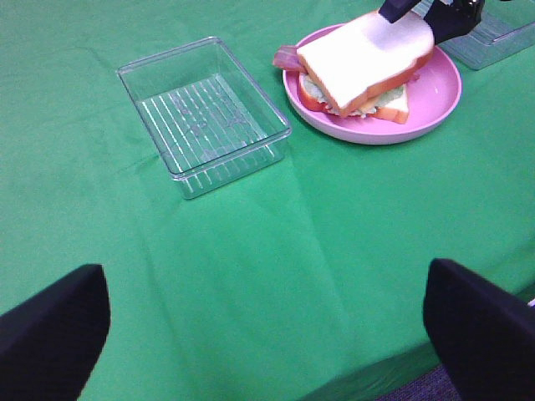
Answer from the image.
Input: The bread located at [364, 58]: still ahead of the fingertips after they advance 70 cm in the direction they face?
(A) No
(B) Yes
Output: (A) No
Input: Side of the bread located at [364, 58] with respect to the end effector: left or right?
(A) left
(B) right
Output: (B) right
Input: In image space from the wrist cam, does the gripper go up or down toward the bread located at [364, 58]?
(A) down
(B) up
Output: (B) up
